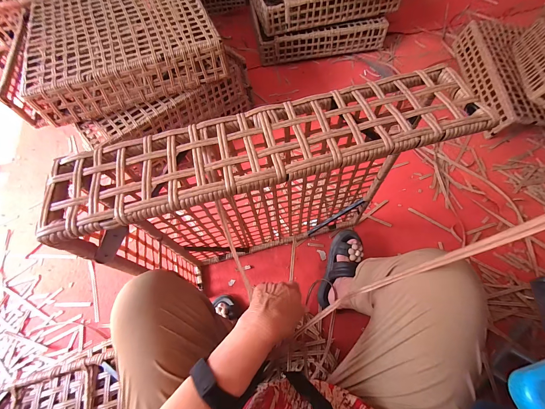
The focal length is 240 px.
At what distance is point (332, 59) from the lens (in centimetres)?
150.8

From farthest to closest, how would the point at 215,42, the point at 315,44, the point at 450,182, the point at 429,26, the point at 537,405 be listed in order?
1. the point at 429,26
2. the point at 315,44
3. the point at 450,182
4. the point at 215,42
5. the point at 537,405

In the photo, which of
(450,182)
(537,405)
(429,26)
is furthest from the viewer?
(429,26)

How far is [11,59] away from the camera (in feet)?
2.801

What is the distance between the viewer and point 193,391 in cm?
28.3

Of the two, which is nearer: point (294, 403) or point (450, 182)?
point (294, 403)

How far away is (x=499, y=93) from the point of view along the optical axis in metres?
1.093

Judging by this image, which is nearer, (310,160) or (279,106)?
(310,160)

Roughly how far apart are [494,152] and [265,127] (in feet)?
4.220

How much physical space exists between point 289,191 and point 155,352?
43.3 cm

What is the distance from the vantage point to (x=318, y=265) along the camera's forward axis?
893mm

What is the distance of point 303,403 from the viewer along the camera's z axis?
0.343m

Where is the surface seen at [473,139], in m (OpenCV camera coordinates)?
(0.973, -0.312, 1.176)

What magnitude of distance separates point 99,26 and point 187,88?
1.250 ft

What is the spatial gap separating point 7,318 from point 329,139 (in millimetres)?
1164

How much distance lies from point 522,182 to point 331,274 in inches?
37.14

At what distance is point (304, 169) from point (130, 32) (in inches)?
36.57

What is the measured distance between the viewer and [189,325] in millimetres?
399

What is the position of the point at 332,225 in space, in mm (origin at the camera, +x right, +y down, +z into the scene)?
(231, 82, 934)

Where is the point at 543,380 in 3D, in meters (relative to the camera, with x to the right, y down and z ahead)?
(0.336, 0.218, 0.302)

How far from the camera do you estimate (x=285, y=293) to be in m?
0.384

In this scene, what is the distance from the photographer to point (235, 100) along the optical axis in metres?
1.090

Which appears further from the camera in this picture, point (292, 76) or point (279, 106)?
point (292, 76)
